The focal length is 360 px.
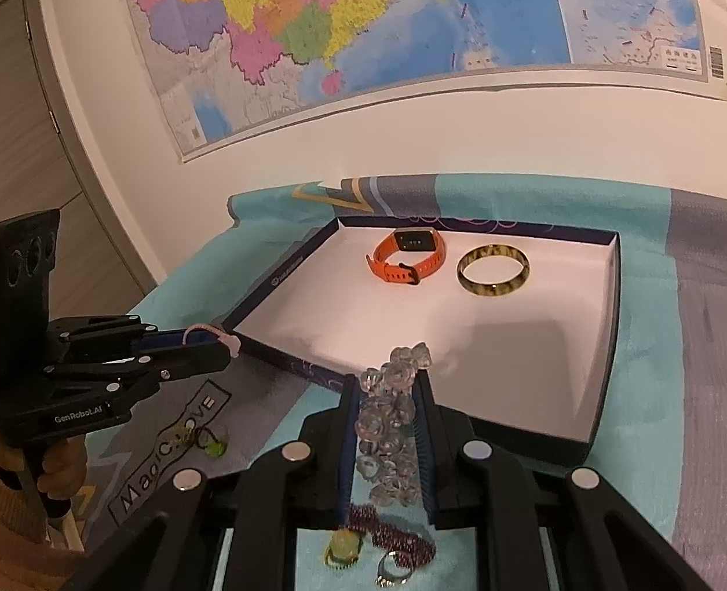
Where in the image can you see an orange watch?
(407, 256)

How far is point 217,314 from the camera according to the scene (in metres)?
0.39

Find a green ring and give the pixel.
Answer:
(210, 441)

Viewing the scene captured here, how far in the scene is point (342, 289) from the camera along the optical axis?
1.117 feet

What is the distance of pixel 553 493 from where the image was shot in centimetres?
6.5

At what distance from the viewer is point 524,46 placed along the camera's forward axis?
0.24m

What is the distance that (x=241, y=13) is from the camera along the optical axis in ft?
1.21

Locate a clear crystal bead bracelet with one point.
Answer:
(390, 418)

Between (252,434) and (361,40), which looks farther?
(361,40)

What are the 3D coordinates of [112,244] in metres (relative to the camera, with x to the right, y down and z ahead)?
(-1.035, -0.209, 1.181)

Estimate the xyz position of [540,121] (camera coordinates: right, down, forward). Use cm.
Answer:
(16.9, -17.0, 28.2)

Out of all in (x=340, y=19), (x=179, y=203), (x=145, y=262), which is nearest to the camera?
(x=340, y=19)

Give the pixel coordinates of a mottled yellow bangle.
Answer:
[492,270]

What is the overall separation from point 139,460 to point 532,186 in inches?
17.93

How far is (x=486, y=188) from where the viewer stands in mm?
347

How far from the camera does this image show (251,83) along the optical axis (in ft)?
1.48

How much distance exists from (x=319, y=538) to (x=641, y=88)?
41.9 centimetres

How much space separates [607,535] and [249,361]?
0.984ft

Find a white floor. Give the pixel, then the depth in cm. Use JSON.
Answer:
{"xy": [543, 354], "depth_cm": 20.9}

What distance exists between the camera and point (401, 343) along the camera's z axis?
262mm

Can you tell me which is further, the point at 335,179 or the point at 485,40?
the point at 335,179

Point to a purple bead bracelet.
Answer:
[398, 537]

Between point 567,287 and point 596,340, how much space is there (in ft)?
0.19
